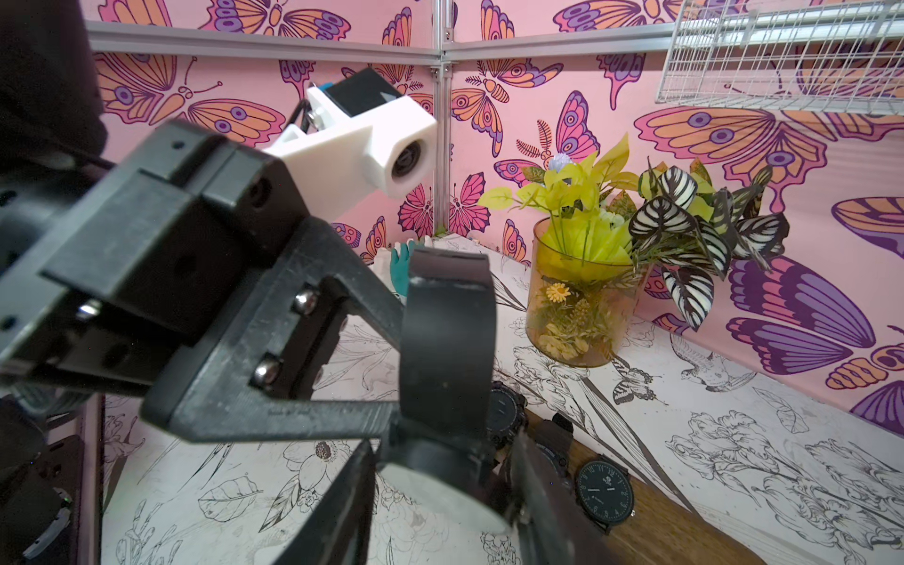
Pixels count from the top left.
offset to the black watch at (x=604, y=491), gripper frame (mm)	right by 120; down by 155; forward by 86
